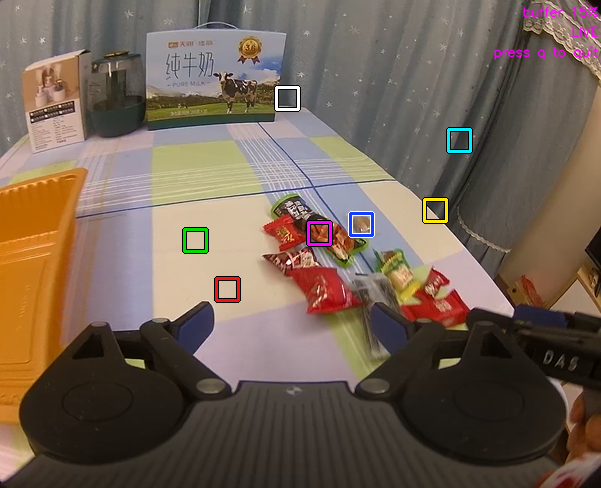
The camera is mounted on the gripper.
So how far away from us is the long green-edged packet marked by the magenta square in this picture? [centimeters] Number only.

30.3

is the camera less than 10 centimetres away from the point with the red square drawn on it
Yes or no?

no

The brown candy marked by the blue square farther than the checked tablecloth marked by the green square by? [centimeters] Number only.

4.9

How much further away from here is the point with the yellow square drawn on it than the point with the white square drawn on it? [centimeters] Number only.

61.2

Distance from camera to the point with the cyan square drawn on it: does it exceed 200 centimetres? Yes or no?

no

